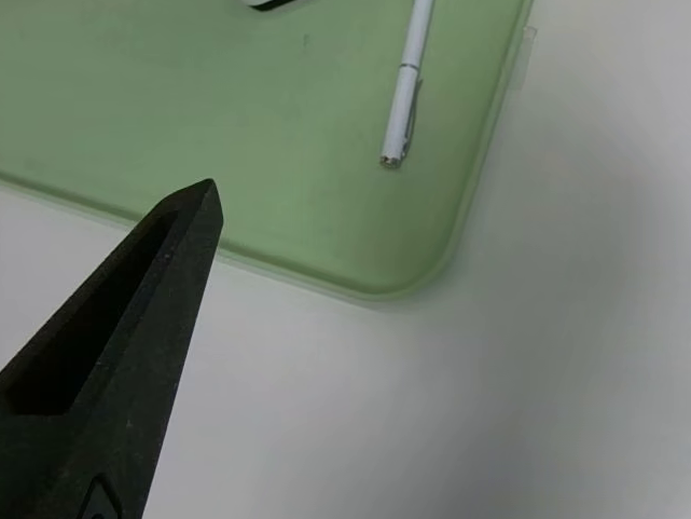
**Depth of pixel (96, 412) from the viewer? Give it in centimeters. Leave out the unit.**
7.8

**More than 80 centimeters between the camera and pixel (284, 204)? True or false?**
False

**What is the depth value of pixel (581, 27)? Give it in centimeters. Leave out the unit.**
29.6

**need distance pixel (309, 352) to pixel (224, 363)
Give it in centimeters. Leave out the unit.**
4.3

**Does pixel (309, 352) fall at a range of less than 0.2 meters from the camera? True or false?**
False

